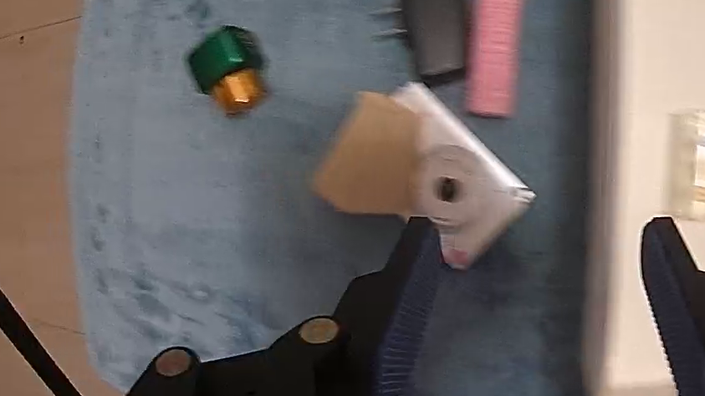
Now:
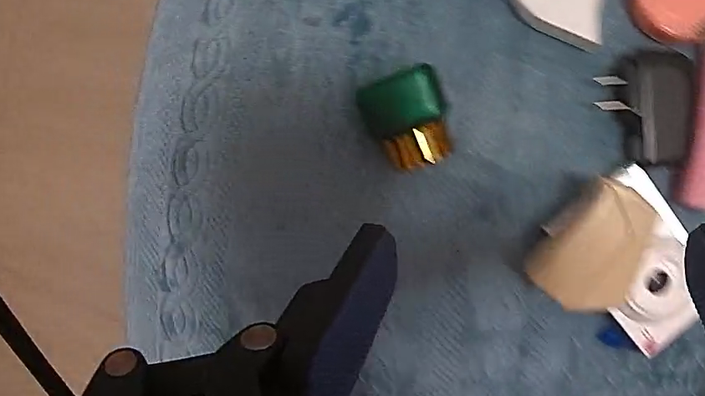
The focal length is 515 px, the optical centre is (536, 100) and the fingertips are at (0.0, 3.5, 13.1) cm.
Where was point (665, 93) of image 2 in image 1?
[433, 11]
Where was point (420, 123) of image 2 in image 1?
[229, 73]
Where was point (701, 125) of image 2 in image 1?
[476, 36]
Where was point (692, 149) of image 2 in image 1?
[470, 59]
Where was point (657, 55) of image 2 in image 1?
out of view
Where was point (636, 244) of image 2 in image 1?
[400, 148]
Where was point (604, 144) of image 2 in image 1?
[396, 69]
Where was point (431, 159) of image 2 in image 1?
[246, 104]
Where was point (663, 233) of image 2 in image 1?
[439, 139]
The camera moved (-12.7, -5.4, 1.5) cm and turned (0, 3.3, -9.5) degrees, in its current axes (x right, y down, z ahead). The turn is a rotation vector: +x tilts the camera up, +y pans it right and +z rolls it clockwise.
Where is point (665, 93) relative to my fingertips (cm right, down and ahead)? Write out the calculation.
Match in image 1: (433, 11)
Lens distortion: small
With the camera's turn undone = (433, 11) rotated by (0, -3.3, 9.5) degrees = (418, -9)
Disparity in x = 418 - 665 = -247 px
Pixels from centre = 418 - 536 = -118 px
Depth = (focal length × move right - pixels from centre × move ahead) / disparity = (515 × (-12.7) - (-118) × 1.5) / (-247) = (-6540.5 - (-177)) / (-247) = -6363.5 / (-247) = 25.8 cm
Right of the camera ≈ 6.6 cm
Down from the camera ≈ -0.4 cm
From the fingertips = (right, down, depth) - fingertips = (6.6, -0.4, 25.8) - (0.0, 3.5, 13.1) = (6.6, -3.9, 12.7) cm
Between the fingers? no
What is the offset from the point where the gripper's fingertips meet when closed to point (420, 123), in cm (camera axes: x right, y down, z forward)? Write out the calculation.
Match in image 1: (229, 73)
Lens distortion: too large to triangulate
Depth ≈ 21.9 cm
Right of the camera = (x - centre x) × depth / focal length = (420 - 536) × 21.9 / 515 = -4.9 cm
Down from the camera = (y - centre y) × depth / focal length = (123 - 100) × 21.9 / 515 = 1.0 cm
From the fingertips = (right, down, depth) - fingertips = (-4.9, 1.0, 21.9) - (0.0, 3.5, 13.1) = (-4.9, -2.5, 8.8) cm
Between the fingers? no
